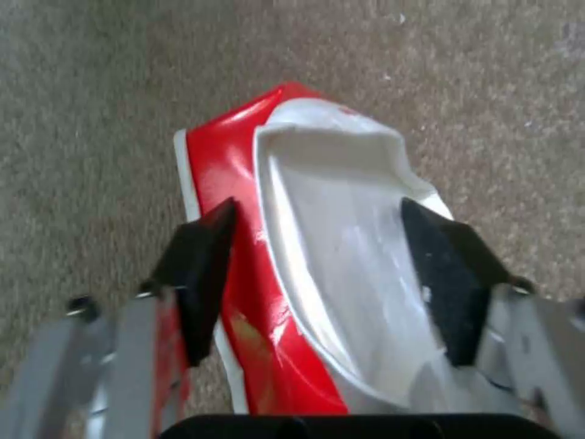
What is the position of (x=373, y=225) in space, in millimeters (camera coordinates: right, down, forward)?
(33, 2, 120)

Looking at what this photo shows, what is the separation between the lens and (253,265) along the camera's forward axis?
11.7 cm

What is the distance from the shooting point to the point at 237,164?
0.125m

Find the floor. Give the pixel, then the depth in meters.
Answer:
[146,177], 0.148 meters

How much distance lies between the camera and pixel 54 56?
16.6 cm

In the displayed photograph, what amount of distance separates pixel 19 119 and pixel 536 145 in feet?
0.875

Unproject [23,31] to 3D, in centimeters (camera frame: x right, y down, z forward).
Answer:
(-15.4, -8.1, 17.0)

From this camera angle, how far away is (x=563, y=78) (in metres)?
0.157

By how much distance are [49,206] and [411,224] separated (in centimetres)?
16.6

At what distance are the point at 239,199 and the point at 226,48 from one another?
0.083 metres

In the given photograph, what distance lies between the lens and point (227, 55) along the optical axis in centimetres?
16.8

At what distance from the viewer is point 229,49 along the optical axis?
0.169 metres

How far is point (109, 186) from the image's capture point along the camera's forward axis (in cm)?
14.6

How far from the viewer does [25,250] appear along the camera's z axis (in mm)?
137

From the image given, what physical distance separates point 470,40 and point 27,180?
239 mm
